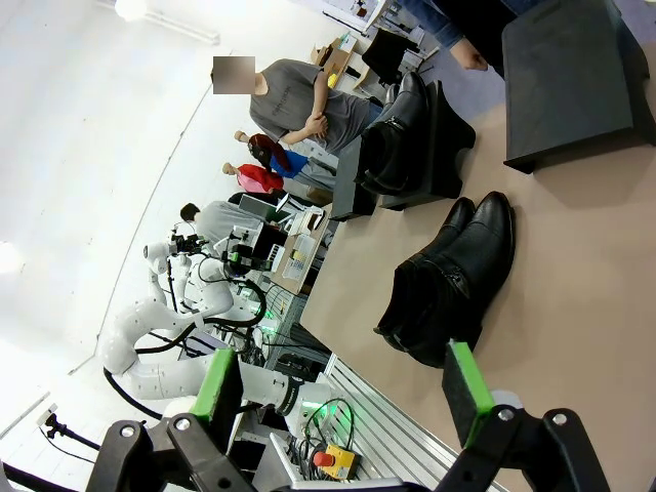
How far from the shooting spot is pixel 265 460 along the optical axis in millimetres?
1249

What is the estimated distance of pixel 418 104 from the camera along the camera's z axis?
702mm

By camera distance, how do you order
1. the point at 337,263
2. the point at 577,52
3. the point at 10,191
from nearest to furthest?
1. the point at 577,52
2. the point at 337,263
3. the point at 10,191

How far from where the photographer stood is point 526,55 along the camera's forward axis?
1.414 feet

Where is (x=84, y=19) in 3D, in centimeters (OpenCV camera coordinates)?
(-279.0, -266.6, 295.7)

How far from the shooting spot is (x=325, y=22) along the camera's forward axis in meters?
3.66

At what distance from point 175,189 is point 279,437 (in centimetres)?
308.8

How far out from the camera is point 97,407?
2.73m

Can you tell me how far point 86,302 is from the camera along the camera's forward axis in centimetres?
343.8

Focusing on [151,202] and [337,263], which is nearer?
[337,263]

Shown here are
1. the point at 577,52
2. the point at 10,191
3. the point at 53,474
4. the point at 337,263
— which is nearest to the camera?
the point at 577,52

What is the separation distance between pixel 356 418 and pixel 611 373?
2.539 feet

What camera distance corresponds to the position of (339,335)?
90.8cm

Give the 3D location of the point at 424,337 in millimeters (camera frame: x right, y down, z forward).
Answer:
(125, 110, 463)

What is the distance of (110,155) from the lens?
3.34m

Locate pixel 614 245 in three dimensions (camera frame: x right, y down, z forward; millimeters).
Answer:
(309, -8, 318)

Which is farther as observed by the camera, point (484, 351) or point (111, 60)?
point (111, 60)

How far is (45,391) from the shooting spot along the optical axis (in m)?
2.51

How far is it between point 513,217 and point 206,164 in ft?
12.03

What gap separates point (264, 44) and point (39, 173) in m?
2.87

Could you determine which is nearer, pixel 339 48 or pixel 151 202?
pixel 339 48

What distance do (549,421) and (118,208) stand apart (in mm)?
4095

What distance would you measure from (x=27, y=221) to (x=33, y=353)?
4.674ft
